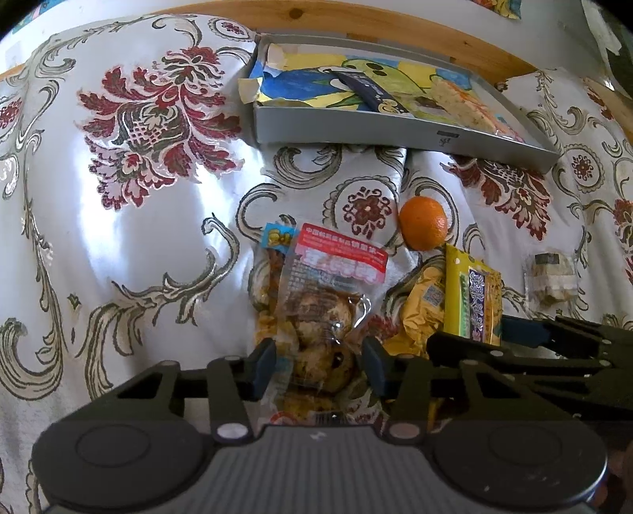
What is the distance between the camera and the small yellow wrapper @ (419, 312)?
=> About 0.179 metres.
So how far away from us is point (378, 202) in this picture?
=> About 0.199 metres.
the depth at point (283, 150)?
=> About 0.243 metres.
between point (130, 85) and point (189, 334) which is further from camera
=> Point (130, 85).
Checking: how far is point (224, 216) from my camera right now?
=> About 0.191 metres.
